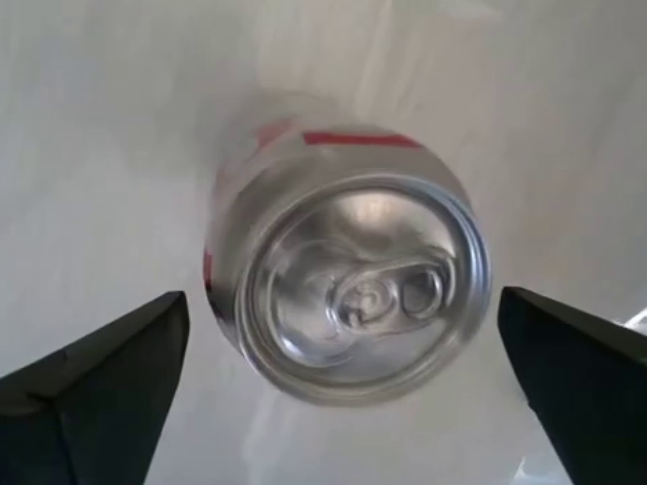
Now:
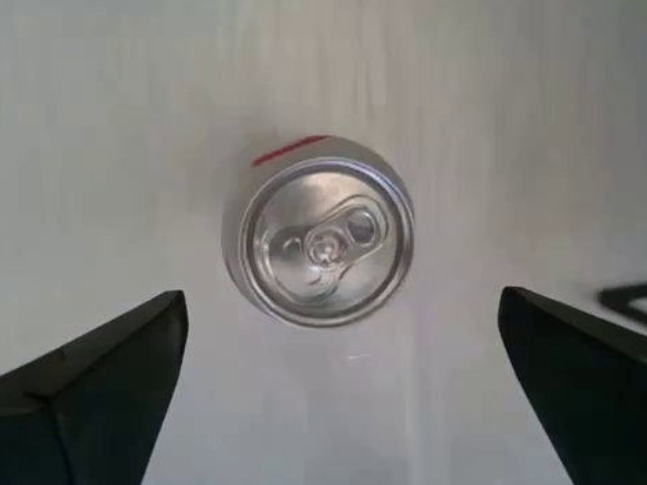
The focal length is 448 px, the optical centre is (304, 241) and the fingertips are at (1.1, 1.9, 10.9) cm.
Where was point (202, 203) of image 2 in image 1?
[157, 159]
